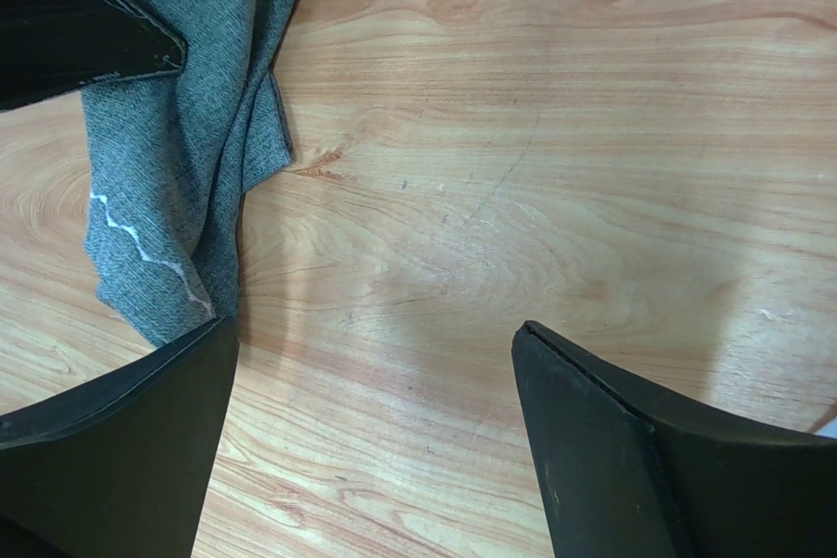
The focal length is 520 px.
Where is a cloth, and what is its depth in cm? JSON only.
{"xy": [188, 141], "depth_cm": 20.6}
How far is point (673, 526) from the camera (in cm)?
6.9
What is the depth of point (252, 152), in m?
0.217
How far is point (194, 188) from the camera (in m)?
0.209
